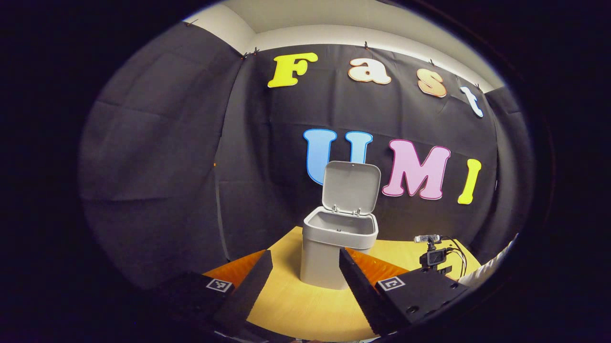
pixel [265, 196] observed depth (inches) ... 34.7
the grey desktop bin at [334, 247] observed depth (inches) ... 14.2
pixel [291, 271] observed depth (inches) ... 19.8
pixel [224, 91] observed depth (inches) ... 24.7
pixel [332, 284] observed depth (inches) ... 15.4
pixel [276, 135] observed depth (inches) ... 29.9
